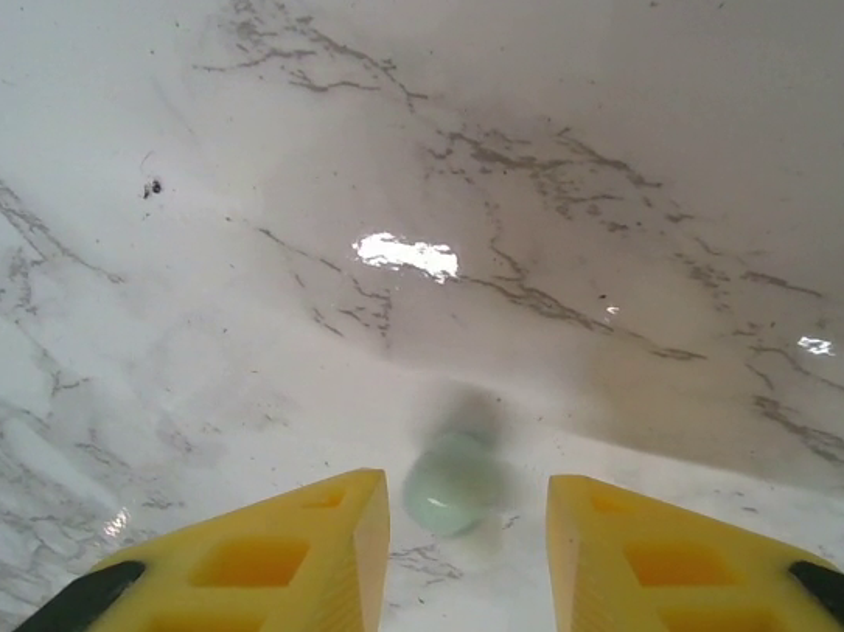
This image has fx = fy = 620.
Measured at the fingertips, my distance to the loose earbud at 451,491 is 2.3 cm.
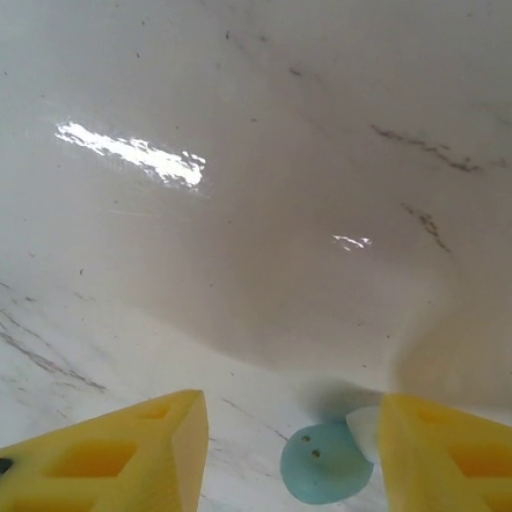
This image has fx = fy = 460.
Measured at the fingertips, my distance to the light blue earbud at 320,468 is 1.4 cm.
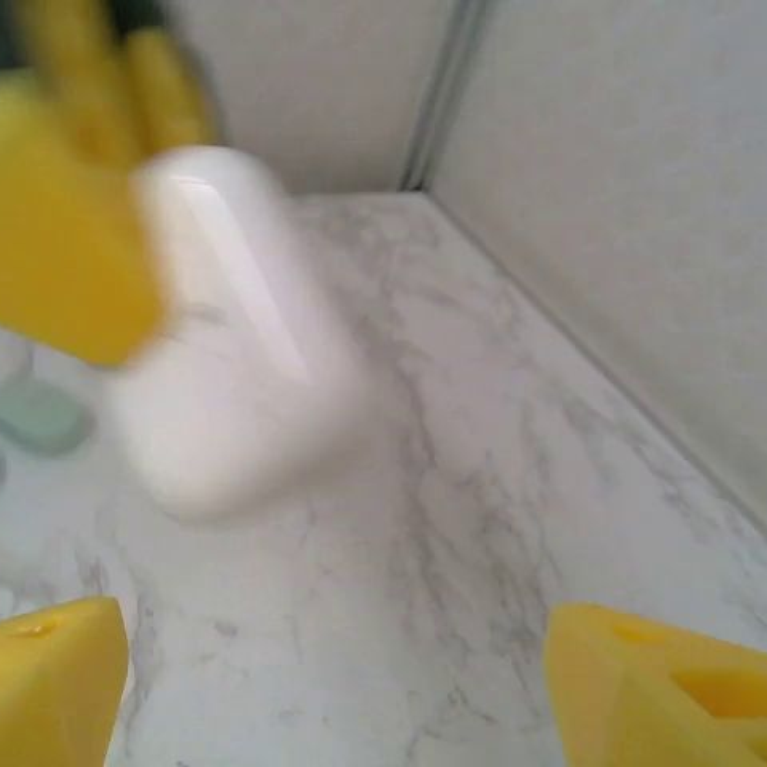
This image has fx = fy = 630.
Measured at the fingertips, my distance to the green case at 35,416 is 36.2 cm.
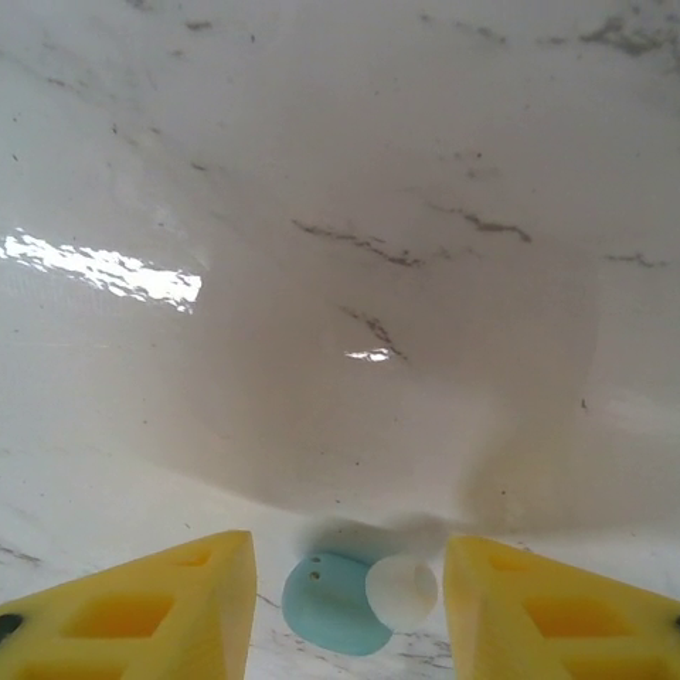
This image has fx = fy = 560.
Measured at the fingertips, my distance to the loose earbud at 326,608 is 1.0 cm.
